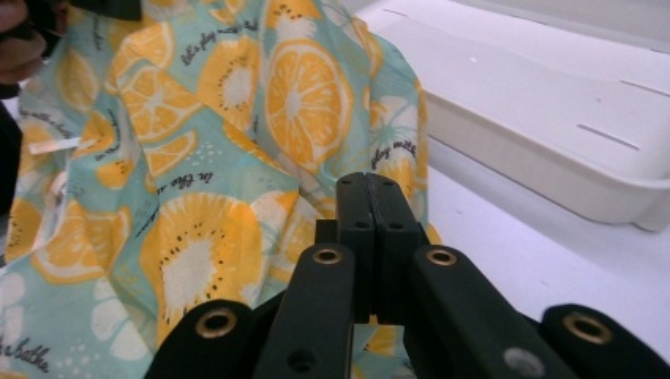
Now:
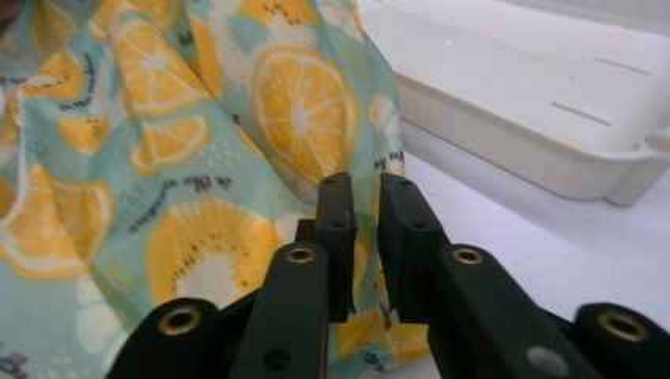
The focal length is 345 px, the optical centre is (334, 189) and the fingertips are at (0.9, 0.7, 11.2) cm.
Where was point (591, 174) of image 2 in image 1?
[619, 199]
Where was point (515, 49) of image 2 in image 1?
[541, 69]
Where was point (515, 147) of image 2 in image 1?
[544, 170]
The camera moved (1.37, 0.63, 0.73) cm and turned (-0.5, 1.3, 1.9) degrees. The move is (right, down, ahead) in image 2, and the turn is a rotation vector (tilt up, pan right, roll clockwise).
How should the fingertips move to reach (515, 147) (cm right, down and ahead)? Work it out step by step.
Match in image 1: (544, 170)
Lens distortion: small
Corrected for the turn = (544, 170) rotated by (0.5, -1.3, -1.9) degrees = (533, 161)
Shift in x = 533 - 515 = 18 px
Pixels from centre = 533 - 334 = 199 px
Depth = (focal length × move right - pixels from centre × move ahead) / shift = (345 × 1.37 - 199 × 0.73) / 18 = (472.65 - 145.27) / 18 = 327.38 / 18 = 18.2 cm
Right of the camera ≈ 9.7 cm
Down from the camera ≈ -2.2 cm
From the fingertips = (right, down, depth) - fingertips = (9.7, -2.2, 18.2) - (0.9, 0.7, 11.2) = (8.8, -2.9, 7.0) cm
Is that point where the fingertips would close? no
